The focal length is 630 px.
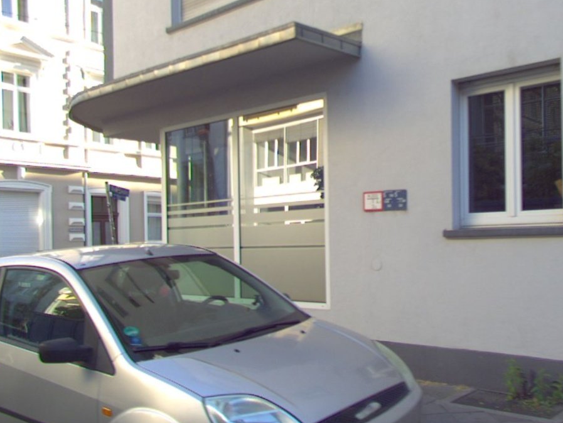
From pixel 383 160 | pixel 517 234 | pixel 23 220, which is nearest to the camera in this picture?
pixel 517 234

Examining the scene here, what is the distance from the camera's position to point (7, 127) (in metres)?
22.1

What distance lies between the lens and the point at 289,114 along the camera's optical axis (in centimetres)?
912

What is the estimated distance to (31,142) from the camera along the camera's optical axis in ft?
71.5

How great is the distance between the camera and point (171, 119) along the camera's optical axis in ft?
29.5

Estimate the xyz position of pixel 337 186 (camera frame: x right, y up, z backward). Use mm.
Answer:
(632, 266, -6828)

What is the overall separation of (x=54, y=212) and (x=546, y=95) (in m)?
18.2

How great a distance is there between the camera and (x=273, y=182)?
7817 mm

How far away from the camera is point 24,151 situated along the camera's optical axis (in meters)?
21.6

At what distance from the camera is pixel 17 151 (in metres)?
21.4

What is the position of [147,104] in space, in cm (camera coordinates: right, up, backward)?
(-189, 149, -930)

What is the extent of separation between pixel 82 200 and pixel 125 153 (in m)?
2.51

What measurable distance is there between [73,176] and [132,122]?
14.1 m

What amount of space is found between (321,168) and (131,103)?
3.42 meters

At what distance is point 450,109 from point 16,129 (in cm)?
1892

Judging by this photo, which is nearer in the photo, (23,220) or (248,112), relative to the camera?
(248,112)

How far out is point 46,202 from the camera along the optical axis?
72.3 ft

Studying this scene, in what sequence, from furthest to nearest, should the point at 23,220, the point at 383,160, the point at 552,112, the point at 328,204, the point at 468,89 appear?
the point at 23,220, the point at 552,112, the point at 328,204, the point at 383,160, the point at 468,89

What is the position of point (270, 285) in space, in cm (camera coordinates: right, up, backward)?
(-6, -50, -432)

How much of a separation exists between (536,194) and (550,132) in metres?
0.98

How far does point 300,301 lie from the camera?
4.29 meters

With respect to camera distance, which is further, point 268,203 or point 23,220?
point 23,220

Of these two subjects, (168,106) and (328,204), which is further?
(168,106)
